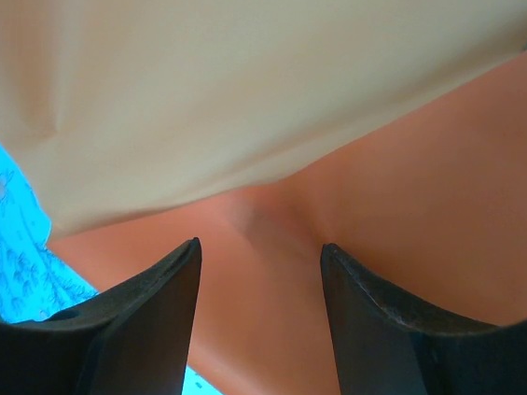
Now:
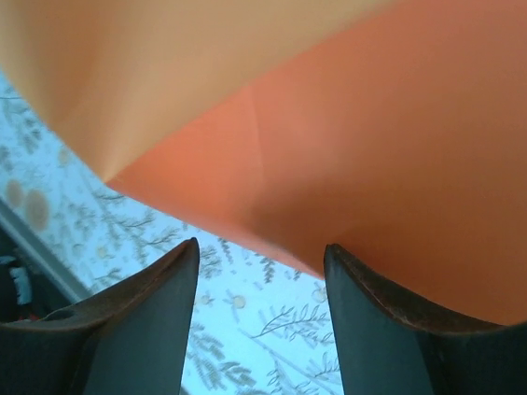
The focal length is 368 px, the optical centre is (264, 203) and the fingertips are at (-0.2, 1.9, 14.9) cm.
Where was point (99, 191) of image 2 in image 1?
[42, 245]
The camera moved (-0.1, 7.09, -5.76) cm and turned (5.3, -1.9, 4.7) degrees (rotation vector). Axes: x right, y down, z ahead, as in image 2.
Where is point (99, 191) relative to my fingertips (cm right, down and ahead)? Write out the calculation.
In image 1: (42, 245)
Lens distortion: small
Corrected for the turn = (42, 245) rotated by (-5.3, 1.9, -4.7) degrees = (60, 296)
Shift in y = 296 - 191 = 105 px
Pixels from centre = 296 - 203 = 93 px
Depth = (focal length * move down - pixels from centre * move ahead) / shift = (368 * 7.09 - 93 * (-5.76)) / 105 = (2609.12 - (-535.68)) / 105 = 3144.8 / 105 = 30.0 cm
Right of the camera ~ -13.6 cm
Down from the camera ~ -1.0 cm
From the fingertips = (right, down, depth) - fingertips = (-13.6, -1.0, 30.0) - (-0.2, 1.9, 14.9) = (-13.4, -2.9, 15.1) cm
Is that point where the fingertips would close? no
